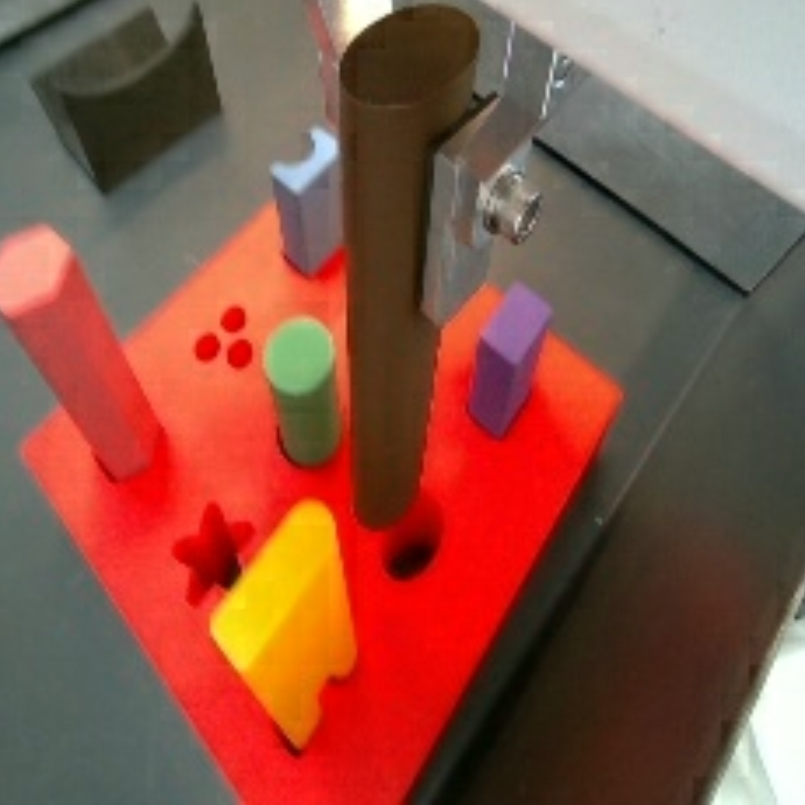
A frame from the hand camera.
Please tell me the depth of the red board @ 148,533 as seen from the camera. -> The depth is 10.4in.
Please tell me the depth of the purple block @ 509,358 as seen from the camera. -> The depth is 9.5in.
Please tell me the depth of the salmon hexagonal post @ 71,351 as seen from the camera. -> The depth is 8.6in.
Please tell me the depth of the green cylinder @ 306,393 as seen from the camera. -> The depth is 9.4in.
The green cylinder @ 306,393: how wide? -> 1.1in or so.
